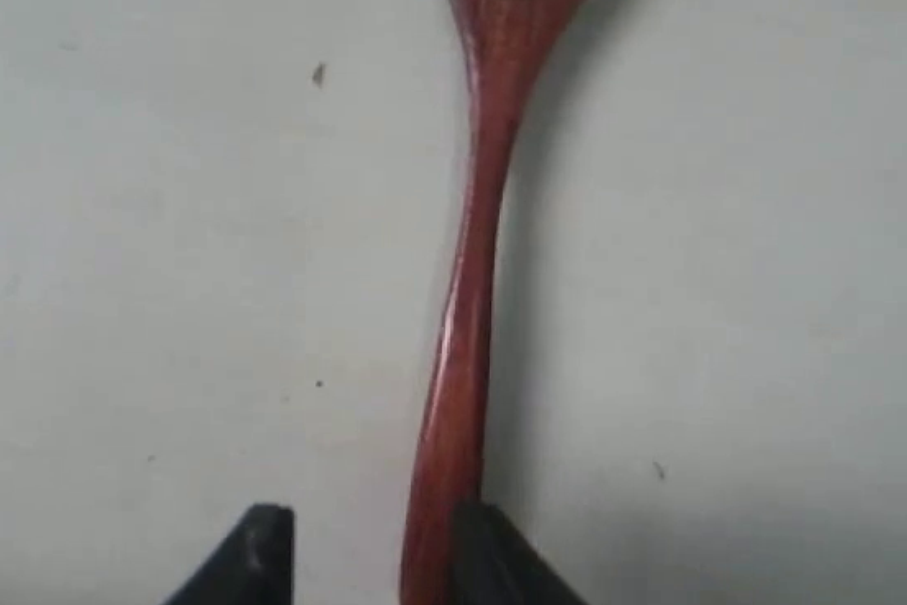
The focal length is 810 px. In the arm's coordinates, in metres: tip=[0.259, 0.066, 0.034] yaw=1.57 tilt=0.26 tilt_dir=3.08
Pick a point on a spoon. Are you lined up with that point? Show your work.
Spoon: pixel (510, 25)
Spot straight below the gripper: (371, 476)
Error right in the picture ~ 0.024 m
Error up in the picture ~ 0.090 m
Picture right, in the arm's axes = (cos(yaw), sin(yaw)) = (cos(1.57), sin(1.57)) = (0.001, 1.000)
Picture up, in the arm's axes = (-sin(yaw), cos(yaw)) = (-1.000, 0.001)
Move = error right * picture right + error up * picture up = 0.024 * (0.001, 1.000) + 0.090 * (-1.000, 0.001) = (-0.090, 0.024) m
New position = tip + move = (0.259, 0.066) + (-0.090, 0.024) = (0.169, 0.090) m
Distance to move = sqrt((-0.090)**2 + 0.024**2) = 0.093 m
Lined up (within 0.02 m)? 0.093 >= 0.02, so no
